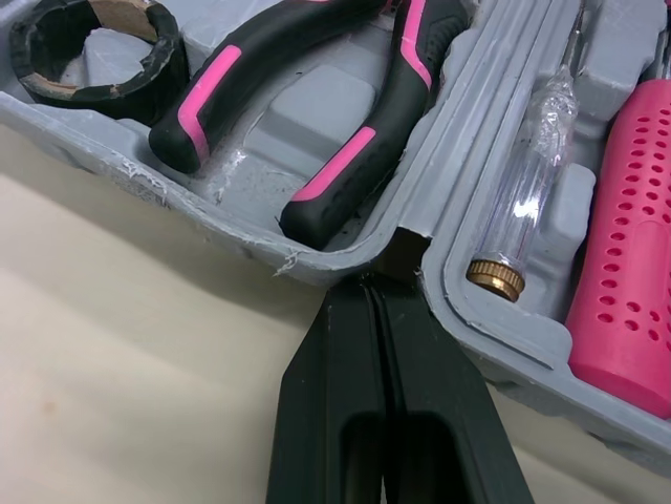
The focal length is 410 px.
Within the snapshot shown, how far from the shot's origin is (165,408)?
3.61 inches

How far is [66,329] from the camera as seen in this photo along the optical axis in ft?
0.32

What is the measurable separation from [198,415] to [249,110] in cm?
7.9

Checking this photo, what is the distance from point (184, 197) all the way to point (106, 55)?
0.212 feet

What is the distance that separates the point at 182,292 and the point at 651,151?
12.7cm

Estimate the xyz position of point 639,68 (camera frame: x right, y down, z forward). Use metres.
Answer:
(0.096, -0.056, 0.126)

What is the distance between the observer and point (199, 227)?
0.290 feet

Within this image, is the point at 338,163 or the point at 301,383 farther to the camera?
the point at 338,163

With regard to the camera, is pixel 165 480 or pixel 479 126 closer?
pixel 165 480

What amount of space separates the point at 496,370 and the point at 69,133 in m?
0.10

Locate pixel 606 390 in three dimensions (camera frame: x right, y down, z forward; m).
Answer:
(0.056, 0.028, 0.083)

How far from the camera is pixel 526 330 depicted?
8.2 centimetres

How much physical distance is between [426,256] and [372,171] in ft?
0.09

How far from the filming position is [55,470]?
86 millimetres

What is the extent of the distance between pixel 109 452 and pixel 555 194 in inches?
4.85

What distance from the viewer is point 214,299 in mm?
102

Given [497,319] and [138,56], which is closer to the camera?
[497,319]

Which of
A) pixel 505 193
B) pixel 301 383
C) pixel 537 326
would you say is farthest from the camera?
pixel 505 193

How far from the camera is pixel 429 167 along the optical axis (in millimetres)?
98

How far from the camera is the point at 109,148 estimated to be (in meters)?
0.10

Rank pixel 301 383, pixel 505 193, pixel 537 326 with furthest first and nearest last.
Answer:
pixel 505 193 → pixel 537 326 → pixel 301 383

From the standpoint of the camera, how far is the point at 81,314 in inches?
3.91

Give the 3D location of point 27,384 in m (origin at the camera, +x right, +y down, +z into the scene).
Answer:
(-0.068, 0.030, 0.092)
